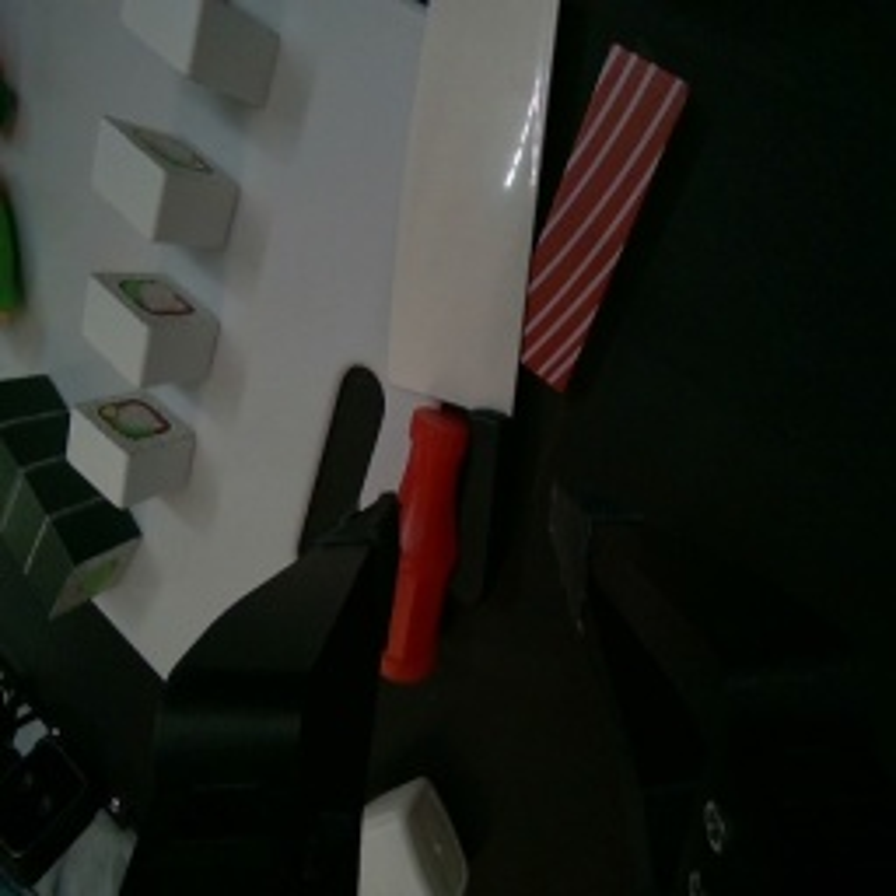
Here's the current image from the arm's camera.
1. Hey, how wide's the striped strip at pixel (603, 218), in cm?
I'd say 2.2 centimetres.
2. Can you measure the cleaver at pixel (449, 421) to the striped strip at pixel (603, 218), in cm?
Estimated: 6.8 centimetres.
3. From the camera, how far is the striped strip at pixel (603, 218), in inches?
It's about 6.4 inches away.
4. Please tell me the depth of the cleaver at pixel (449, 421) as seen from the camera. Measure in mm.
The depth is 188 millimetres.
